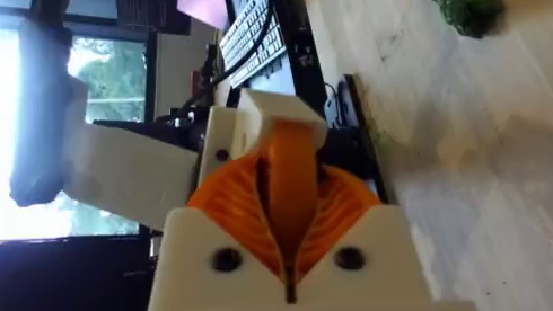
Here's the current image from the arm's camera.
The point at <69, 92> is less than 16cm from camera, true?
Nope
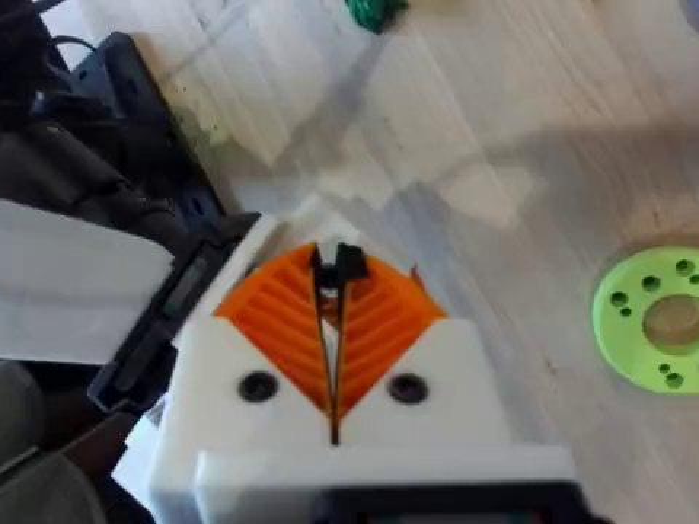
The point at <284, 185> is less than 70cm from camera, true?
Yep
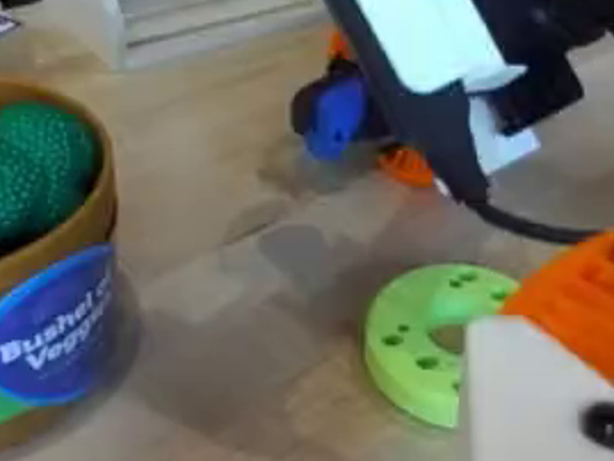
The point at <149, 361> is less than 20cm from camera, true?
Nope
